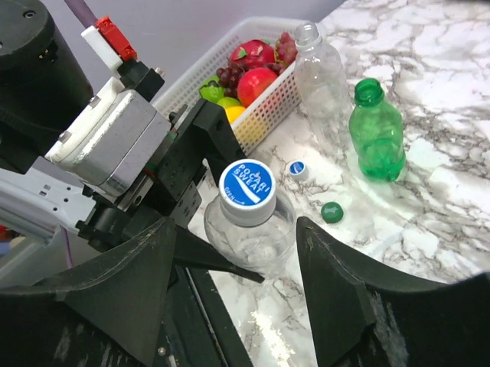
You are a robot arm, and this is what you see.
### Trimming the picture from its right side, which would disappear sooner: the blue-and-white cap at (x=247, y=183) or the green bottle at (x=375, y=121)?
the green bottle

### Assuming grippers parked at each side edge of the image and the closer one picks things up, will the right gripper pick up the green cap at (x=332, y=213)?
yes

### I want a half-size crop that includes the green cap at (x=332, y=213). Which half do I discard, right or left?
left

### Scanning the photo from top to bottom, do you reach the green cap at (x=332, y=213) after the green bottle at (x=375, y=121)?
yes

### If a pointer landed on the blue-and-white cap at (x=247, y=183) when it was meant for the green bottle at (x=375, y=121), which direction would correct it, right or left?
right

